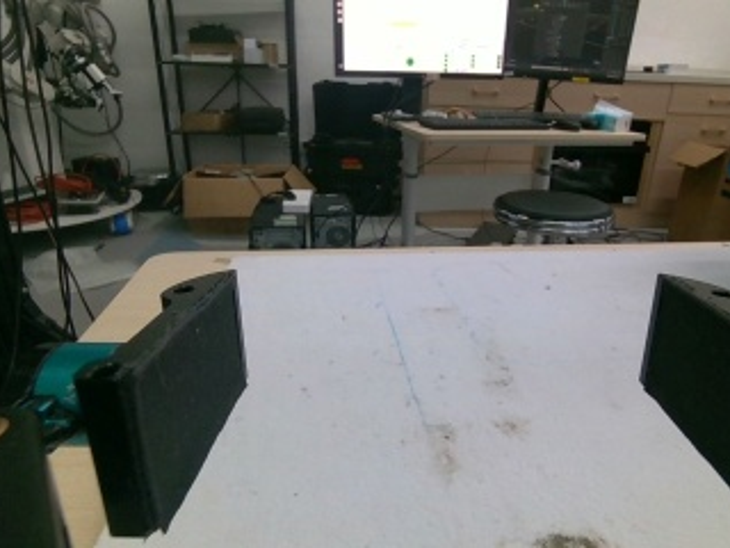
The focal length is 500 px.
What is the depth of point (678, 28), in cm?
305.5
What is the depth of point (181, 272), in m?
0.47
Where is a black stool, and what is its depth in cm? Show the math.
Position in the image: (566, 215)
Opposite edges: (496, 215), (612, 215)
Size in pixels = 612 - 496 = 116 px
True size ≈ 29.4 cm
Distance from the camera = focal length * true size / size in pixels = 500 * 29.4 / 116 = 126.7 cm
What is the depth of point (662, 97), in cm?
264.1
